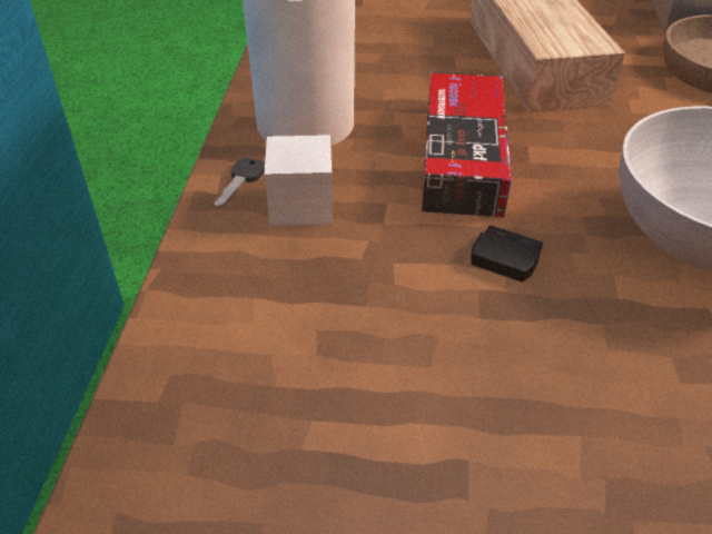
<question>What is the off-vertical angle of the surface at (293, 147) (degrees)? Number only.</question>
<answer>90</answer>
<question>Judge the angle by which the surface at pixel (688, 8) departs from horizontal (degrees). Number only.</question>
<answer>90</answer>
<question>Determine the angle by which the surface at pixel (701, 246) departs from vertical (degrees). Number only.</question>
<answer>13</answer>
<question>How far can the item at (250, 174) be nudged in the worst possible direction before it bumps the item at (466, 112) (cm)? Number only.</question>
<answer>10</answer>
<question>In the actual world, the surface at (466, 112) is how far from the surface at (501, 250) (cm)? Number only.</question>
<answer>11</answer>
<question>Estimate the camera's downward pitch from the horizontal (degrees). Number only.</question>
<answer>43</answer>
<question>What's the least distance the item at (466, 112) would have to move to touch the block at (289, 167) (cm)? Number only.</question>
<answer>5</answer>
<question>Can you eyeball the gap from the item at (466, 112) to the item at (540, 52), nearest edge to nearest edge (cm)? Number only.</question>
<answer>2</answer>
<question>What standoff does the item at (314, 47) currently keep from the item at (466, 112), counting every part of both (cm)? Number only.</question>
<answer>5</answer>
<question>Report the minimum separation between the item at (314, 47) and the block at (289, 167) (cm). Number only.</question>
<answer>4</answer>
